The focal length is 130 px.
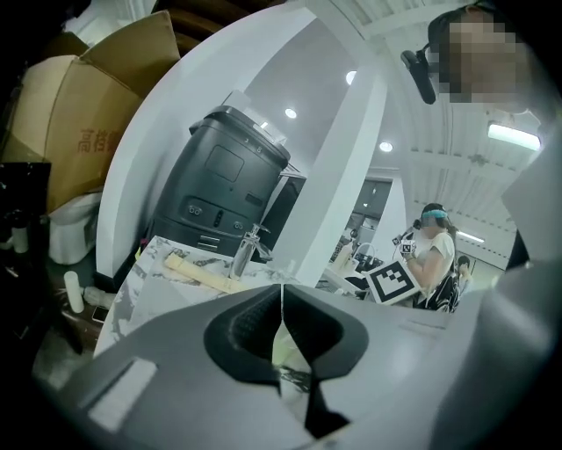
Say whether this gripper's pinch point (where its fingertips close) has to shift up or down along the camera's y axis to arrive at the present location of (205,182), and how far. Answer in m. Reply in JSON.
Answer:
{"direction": "up", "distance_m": 0.233}

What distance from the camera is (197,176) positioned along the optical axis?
49.6cm

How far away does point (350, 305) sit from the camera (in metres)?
0.07

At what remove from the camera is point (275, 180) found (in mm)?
762

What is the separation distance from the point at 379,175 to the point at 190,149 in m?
6.25

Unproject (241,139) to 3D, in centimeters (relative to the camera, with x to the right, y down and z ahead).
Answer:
(-19.0, -39.6, 55.1)

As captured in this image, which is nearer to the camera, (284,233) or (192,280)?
(192,280)

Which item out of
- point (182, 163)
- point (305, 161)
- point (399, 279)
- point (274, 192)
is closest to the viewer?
point (399, 279)

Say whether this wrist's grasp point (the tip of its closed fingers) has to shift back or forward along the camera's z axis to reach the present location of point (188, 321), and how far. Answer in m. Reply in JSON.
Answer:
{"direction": "back", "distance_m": 0.062}

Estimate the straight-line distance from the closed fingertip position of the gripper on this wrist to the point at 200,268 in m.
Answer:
0.28

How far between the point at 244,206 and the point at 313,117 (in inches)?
174.78

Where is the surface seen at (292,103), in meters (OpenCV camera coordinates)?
(0.321, -3.618, 3.184)

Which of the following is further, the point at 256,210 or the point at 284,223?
the point at 284,223

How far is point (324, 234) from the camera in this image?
23.39 inches

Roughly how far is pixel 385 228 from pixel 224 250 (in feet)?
18.27

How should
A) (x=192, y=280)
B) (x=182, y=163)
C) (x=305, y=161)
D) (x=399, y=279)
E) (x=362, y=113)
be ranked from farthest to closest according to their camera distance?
(x=305, y=161) > (x=362, y=113) > (x=182, y=163) > (x=192, y=280) > (x=399, y=279)

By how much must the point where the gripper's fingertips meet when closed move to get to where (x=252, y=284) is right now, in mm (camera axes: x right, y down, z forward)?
(-97, 130, 261)

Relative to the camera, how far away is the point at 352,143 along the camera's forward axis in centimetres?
56.3

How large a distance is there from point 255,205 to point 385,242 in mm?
5325

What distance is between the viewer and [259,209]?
0.74 m

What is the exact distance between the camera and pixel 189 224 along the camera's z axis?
0.52m

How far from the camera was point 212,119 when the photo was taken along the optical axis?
469 millimetres

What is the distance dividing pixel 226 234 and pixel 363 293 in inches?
24.76

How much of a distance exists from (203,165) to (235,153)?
0.16m

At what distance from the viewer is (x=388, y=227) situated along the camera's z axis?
421.2 cm

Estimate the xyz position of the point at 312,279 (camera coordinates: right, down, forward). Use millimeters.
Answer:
(155, 290, 648)

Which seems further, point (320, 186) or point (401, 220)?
point (401, 220)
